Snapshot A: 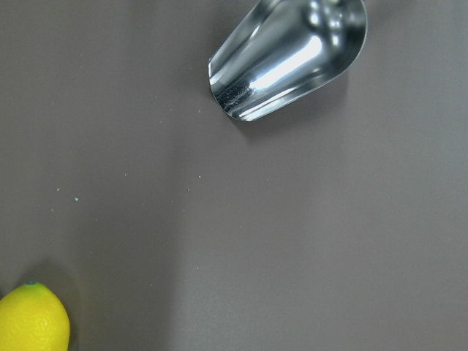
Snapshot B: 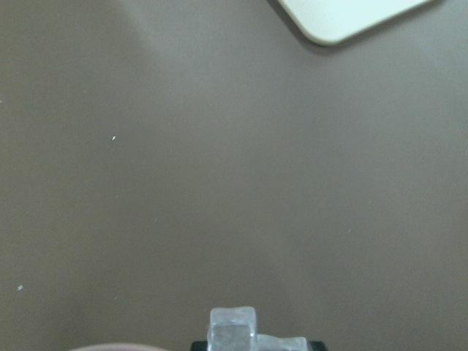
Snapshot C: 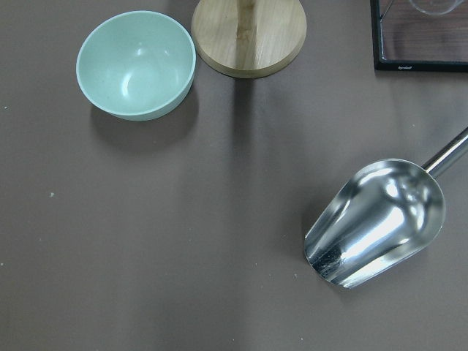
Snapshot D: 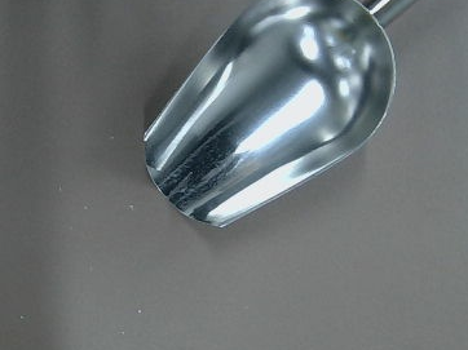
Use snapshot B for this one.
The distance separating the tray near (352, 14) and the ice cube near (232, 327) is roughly 44.8 cm.
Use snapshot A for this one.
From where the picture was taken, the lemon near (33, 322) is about 26.6 cm away.
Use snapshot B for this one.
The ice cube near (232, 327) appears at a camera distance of 15.3 cm.
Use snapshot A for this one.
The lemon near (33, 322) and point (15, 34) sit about 26.6 cm from each other.
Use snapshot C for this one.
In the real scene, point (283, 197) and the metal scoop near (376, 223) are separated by 10.2 cm, point to point.
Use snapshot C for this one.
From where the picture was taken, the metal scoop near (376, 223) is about 35.5 cm away.
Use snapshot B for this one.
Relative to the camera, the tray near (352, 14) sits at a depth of 45.7 cm.
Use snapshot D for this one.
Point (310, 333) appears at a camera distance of 37.0 cm.
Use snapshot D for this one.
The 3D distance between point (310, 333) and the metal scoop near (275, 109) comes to 13.9 cm.
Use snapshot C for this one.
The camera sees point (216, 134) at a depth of 41.1 cm.
